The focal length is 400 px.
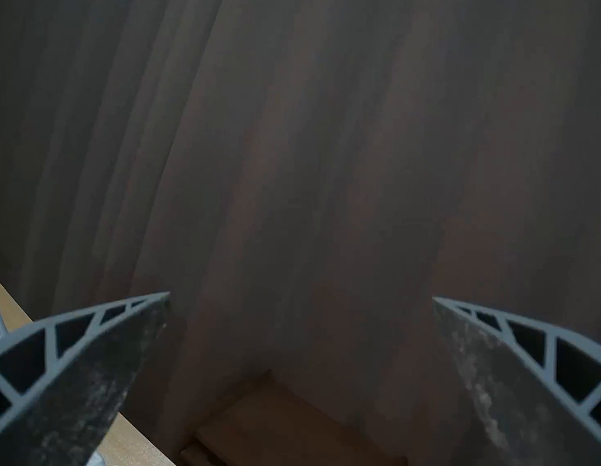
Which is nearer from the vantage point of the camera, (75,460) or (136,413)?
(75,460)

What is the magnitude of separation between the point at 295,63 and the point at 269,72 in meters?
0.071

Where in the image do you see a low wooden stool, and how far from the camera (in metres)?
[295,454], 0.827 metres

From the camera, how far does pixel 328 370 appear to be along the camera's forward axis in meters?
0.900

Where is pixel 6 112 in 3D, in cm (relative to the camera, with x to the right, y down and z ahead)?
(-115.7, -45.3, 140.0)

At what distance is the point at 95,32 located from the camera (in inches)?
44.71

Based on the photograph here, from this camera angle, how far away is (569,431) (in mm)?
61

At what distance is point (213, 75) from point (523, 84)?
0.698m

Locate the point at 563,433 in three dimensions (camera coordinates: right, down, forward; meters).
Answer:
(0.044, 0.035, 0.063)

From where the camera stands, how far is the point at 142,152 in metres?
1.025

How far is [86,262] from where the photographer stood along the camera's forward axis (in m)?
1.202

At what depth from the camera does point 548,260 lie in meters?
0.655

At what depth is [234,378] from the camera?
40.09 inches

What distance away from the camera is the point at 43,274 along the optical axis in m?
1.319

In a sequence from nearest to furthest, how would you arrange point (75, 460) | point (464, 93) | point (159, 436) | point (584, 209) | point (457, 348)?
1. point (75, 460)
2. point (457, 348)
3. point (584, 209)
4. point (464, 93)
5. point (159, 436)

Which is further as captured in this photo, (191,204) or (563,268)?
(191,204)

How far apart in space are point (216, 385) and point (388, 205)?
2.102 feet

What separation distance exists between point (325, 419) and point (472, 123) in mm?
736
